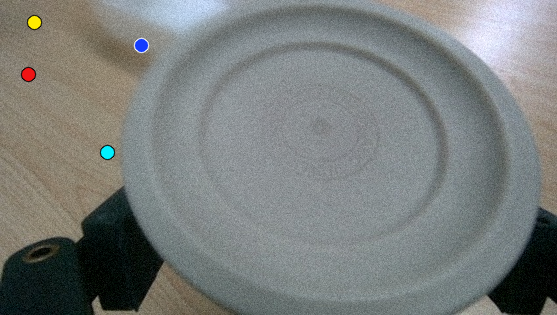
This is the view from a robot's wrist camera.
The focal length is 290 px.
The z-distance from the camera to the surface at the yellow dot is 305 millimetres.
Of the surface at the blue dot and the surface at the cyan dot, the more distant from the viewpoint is the surface at the blue dot.
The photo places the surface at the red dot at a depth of 255 millimetres.
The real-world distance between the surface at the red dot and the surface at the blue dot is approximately 109 millimetres.
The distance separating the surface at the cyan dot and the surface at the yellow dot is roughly 225 millimetres.
